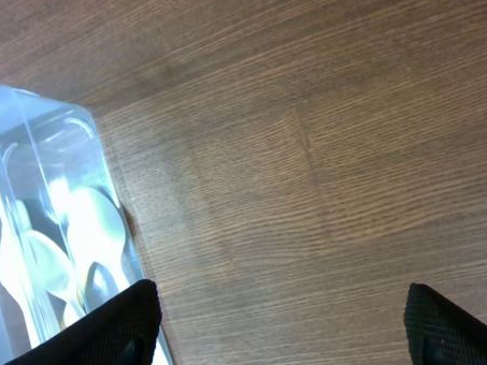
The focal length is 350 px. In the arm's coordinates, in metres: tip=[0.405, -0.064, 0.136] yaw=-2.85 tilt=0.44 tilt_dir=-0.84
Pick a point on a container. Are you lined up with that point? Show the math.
Container: at (25, 282)
Where the gripper would land: (325, 215)
Offset right in the image ≈ -0.239 m
Offset up in the image ≈ -0.063 m
Image right, in the arm's axes = (cos(yaw), sin(yaw)) = (cos(-2.85), sin(-2.85)) = (-0.958, -0.287)
Image up, in the arm's axes = (-sin(yaw), cos(yaw)) = (0.287, -0.958)
Move = offset right × image right + offset up × image up = -0.239 × (-0.958, -0.287) + (-0.063) × (0.287, -0.958) = (0.211, 0.129) m
New position = tip + move = (0.405, -0.064) + (0.211, 0.129) = (0.616, 0.065) m
Length of the move = √(0.211² + 0.129²) = 0.247 m
Lined up (within 0.02 m)? 0.247 ≥ 0.02, so no
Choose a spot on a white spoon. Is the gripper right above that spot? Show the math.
White spoon: at (97, 231)
Where the gripper would land: (325, 215)
Offset right in the image ≈ -0.177 m
Offset up in the image ≈ -0.019 m
Image right, in the arm's axes = (cos(yaw), sin(yaw)) = (cos(-2.85), sin(-2.85)) = (-0.958, -0.287)
Image up, in the arm's axes = (-sin(yaw), cos(yaw)) = (0.287, -0.958)
Move = offset right × image right + offset up × image up = -0.177 × (-0.958, -0.287) + (-0.019) × (0.287, -0.958) = (0.164, 0.069) m
New position = tip + move = (0.405, -0.064) + (0.164, 0.069) = (0.569, 0.005) m
Length of the move = √(0.164² + 0.069²) = 0.178 m
Lined up (within 0.02 m)? 0.178 ≥ 0.02, so no
